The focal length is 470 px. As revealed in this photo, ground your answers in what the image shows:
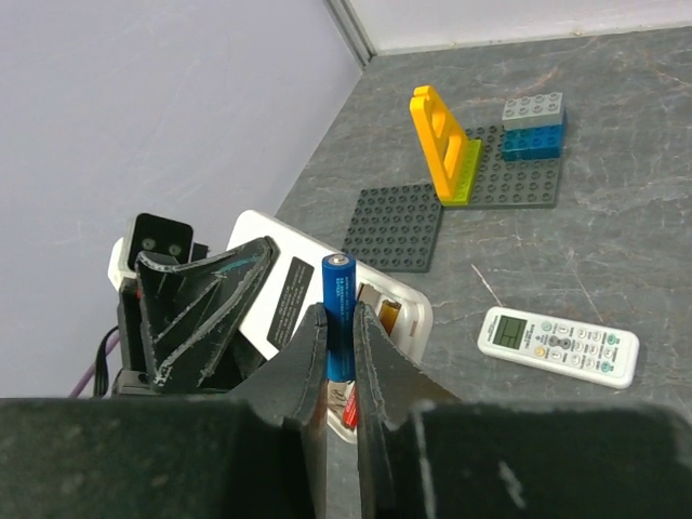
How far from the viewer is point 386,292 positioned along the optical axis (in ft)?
0.496

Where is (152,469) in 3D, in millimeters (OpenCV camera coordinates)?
(-13, 14, 31)

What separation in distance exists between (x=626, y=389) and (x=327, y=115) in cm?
65.8

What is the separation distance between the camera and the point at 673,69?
0.533 metres

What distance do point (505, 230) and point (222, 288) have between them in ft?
1.285

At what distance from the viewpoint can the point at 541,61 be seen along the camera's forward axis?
641 mm

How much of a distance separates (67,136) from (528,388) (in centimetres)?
57.9

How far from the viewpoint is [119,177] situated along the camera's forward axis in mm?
607

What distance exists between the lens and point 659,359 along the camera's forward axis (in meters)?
0.390

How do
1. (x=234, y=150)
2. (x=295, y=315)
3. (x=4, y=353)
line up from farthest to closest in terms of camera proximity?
(x=234, y=150)
(x=4, y=353)
(x=295, y=315)

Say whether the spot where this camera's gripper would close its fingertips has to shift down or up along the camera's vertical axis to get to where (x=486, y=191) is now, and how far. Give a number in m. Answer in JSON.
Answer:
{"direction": "up", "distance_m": 0.098}

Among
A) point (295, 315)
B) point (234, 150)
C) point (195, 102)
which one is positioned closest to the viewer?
point (295, 315)

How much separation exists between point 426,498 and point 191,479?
0.015 m

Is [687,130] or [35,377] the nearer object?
[687,130]

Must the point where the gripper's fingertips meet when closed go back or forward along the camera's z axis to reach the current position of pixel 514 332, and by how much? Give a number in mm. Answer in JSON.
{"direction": "forward", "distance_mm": 291}

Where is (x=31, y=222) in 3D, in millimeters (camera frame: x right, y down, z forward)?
(-366, -43, 542)

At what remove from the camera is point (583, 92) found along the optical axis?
57.8 centimetres

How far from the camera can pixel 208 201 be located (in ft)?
2.327

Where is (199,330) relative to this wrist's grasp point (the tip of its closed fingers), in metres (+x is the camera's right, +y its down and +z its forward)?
(-0.064, 0.014, 0.058)

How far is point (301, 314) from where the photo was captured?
18.0 centimetres

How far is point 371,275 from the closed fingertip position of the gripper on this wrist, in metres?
0.018

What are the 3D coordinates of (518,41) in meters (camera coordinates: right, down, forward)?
(0.264, -0.333, 0.709)

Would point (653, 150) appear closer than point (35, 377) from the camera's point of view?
Yes

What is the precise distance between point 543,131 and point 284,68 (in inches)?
17.07

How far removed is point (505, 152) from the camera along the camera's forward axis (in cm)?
55.4

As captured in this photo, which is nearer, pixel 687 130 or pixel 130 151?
pixel 687 130

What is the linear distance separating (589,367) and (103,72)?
0.620m
